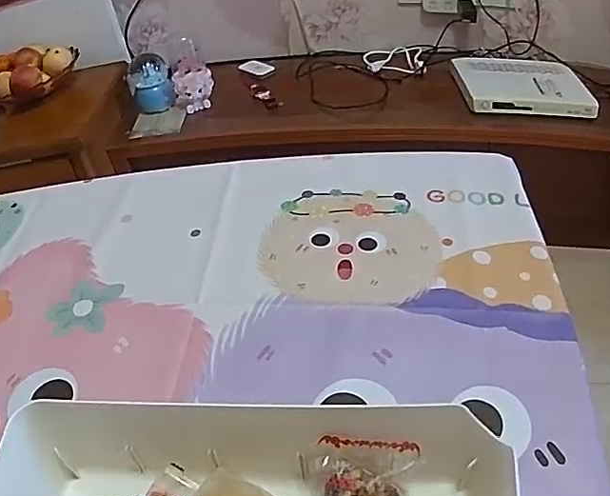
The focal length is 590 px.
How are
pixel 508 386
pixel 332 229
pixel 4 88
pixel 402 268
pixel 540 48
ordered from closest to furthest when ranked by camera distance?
pixel 508 386, pixel 402 268, pixel 332 229, pixel 4 88, pixel 540 48

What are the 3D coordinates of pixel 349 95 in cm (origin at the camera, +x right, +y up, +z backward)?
(11.8, 37.7, -140.2)

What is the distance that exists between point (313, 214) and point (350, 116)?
2.579ft

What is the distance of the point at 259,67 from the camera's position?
155.9 centimetres

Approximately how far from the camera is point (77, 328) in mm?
510

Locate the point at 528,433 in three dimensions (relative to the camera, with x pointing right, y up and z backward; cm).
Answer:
(17.1, -12.8, -39.6)

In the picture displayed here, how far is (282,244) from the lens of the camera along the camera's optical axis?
567 millimetres

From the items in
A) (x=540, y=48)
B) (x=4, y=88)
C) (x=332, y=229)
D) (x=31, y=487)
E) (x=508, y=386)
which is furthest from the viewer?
(x=540, y=48)

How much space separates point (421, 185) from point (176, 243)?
265 mm

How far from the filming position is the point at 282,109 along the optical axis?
1382 mm

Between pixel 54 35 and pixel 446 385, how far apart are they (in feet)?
4.689

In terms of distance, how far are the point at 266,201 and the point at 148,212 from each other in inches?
5.14

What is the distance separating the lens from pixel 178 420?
346mm

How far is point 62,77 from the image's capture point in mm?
1386

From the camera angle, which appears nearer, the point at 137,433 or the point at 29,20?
the point at 137,433

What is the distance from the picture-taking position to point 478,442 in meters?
0.335

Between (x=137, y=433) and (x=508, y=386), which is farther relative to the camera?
(x=508, y=386)

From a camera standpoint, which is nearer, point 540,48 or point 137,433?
point 137,433

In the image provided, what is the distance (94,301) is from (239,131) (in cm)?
85.4

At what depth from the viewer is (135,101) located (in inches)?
56.65

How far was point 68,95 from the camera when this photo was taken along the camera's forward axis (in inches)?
53.19

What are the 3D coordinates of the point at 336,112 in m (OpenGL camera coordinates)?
(0.080, 0.319, -1.348)

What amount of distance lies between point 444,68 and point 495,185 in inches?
38.87
